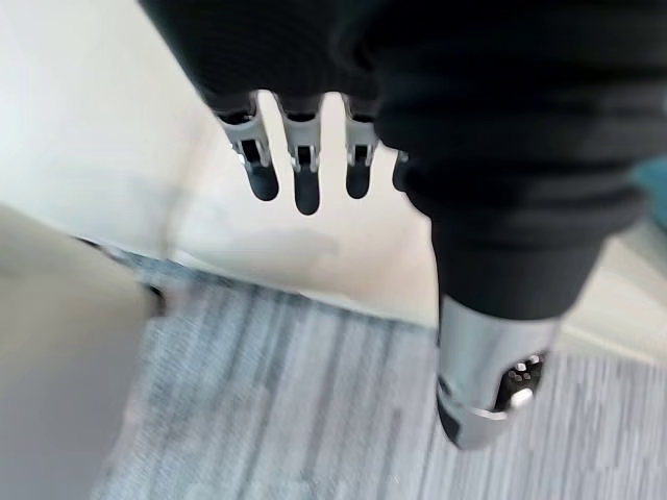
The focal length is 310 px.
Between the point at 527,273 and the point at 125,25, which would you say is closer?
the point at 527,273

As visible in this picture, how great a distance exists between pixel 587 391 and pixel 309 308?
1066 mm

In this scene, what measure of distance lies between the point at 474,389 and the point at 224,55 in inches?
3.63

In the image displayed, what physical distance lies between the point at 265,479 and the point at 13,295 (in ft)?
1.769

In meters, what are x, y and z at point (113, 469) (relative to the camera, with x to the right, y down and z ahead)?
(-0.331, 0.303, 0.449)

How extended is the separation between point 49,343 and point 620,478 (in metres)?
1.747

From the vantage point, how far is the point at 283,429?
0.570m

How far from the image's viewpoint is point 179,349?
1.630 ft

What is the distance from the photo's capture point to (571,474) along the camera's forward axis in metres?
1.005

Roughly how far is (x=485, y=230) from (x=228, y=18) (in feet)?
0.194

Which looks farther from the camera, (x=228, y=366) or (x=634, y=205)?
(x=228, y=366)

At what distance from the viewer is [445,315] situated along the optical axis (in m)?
0.073

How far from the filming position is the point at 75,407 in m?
0.183

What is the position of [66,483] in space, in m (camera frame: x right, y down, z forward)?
(-0.156, 0.127, 0.174)

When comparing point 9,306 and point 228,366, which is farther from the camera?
point 228,366

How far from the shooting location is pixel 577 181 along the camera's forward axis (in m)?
0.052

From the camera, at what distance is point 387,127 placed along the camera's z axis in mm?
63

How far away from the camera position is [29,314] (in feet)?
0.523

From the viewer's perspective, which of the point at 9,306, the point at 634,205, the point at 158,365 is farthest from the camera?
the point at 158,365

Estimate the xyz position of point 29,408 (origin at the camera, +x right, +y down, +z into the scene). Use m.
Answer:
(-0.159, 0.076, 0.157)

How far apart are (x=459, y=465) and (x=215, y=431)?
2.015 ft

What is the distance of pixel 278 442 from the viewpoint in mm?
564

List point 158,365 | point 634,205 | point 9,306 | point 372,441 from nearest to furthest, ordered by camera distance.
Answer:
1. point 634,205
2. point 9,306
3. point 158,365
4. point 372,441
